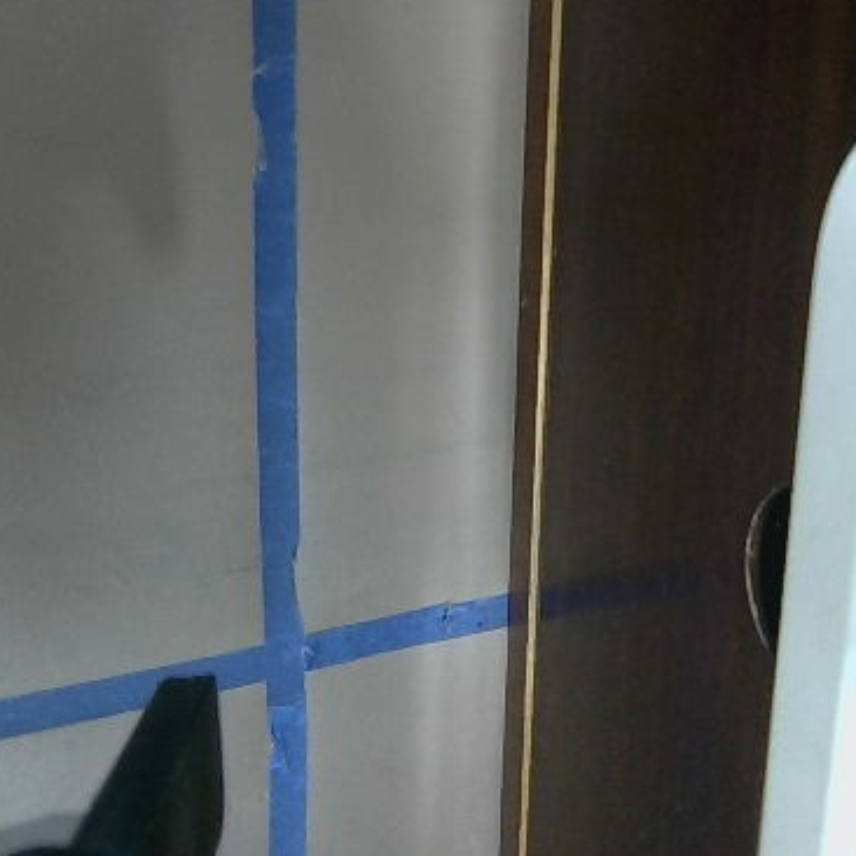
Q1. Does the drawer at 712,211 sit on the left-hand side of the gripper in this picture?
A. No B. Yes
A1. A.

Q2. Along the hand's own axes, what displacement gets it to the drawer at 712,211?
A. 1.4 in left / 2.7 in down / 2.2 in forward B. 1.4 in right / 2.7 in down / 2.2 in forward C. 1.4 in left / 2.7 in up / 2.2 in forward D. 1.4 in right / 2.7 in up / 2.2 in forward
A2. D.

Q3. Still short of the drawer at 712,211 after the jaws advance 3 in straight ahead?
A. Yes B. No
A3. B.

